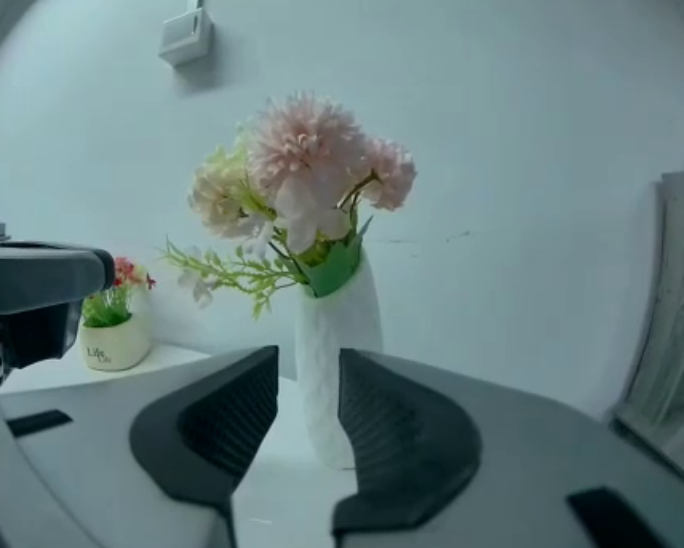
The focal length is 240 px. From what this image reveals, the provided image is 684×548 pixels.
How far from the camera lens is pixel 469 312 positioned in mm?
379

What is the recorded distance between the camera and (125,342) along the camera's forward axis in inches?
12.97

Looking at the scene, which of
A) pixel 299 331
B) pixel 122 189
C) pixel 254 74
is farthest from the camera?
pixel 122 189

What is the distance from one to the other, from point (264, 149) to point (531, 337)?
1.696ft

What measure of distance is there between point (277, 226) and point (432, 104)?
34.9cm

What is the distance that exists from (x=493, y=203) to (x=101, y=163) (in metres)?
0.75

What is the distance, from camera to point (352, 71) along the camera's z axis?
0.29 metres

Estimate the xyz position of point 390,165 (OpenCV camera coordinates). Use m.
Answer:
(0.028, -0.058, 0.122)

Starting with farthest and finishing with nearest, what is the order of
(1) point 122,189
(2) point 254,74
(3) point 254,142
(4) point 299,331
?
(1) point 122,189
(2) point 254,74
(4) point 299,331
(3) point 254,142

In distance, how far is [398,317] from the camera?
38.1 centimetres

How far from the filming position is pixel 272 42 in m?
0.28

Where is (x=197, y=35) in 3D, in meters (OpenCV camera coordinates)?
(-0.230, -0.381, 0.235)

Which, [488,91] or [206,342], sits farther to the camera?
[206,342]

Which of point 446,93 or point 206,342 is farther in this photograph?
point 206,342

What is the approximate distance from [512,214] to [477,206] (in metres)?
0.07

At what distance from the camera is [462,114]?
30.9 centimetres

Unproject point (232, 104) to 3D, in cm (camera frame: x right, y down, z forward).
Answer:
(-17.5, -27.1, 30.6)

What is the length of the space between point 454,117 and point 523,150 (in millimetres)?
133

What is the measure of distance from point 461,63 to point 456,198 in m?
0.23

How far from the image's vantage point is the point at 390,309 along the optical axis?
1.242 ft

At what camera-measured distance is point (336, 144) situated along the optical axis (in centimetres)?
10.3

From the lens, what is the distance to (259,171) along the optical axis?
0.10 metres
